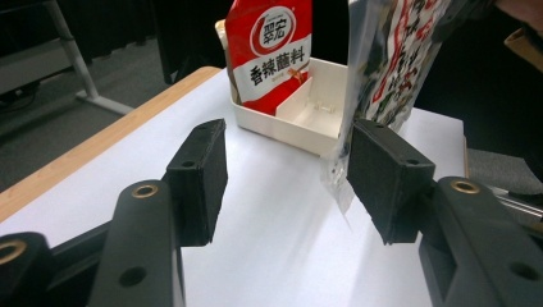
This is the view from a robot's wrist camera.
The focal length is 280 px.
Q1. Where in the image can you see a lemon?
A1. not in the image

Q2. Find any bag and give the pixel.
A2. column 384, row 70

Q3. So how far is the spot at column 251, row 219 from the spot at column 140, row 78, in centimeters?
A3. 199.8

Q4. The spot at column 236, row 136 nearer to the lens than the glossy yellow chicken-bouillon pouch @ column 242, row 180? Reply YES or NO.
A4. not found

